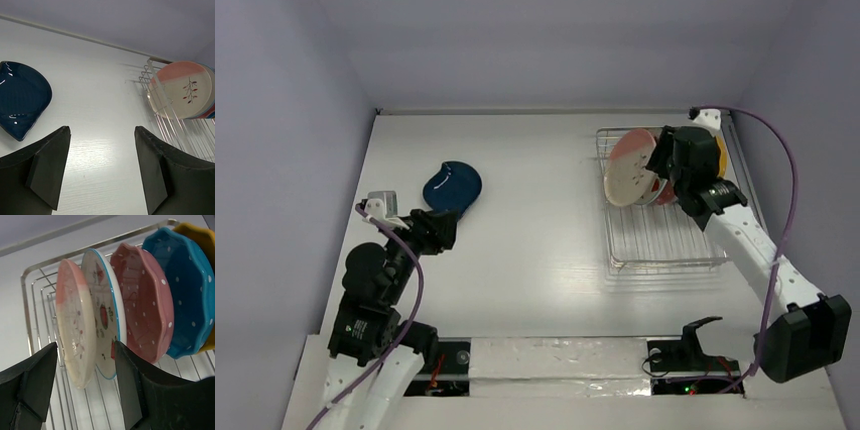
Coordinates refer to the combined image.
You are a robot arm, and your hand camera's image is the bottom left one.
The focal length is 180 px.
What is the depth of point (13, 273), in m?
0.48
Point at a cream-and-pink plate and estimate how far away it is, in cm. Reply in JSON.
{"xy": [75, 331], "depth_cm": 26.6}
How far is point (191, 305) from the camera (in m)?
0.23
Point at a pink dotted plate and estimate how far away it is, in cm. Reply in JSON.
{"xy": [146, 303], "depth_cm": 24.4}
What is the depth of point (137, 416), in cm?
7.3
